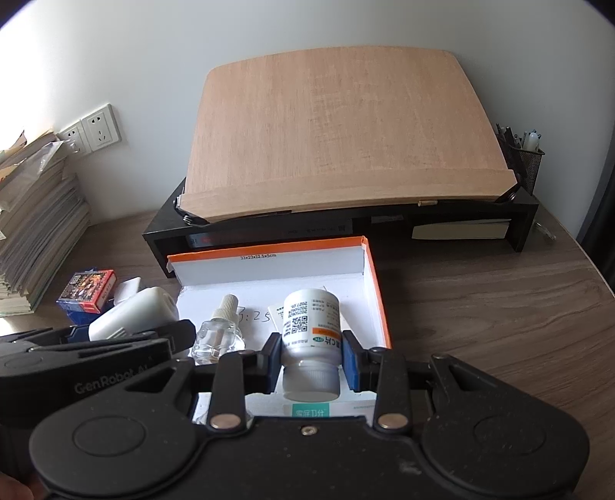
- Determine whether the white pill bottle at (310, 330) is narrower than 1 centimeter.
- No
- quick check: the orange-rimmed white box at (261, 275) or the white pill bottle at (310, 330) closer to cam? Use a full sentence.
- Between the orange-rimmed white box at (261, 275) and the white pill bottle at (310, 330), the one that comes first in depth is the white pill bottle.
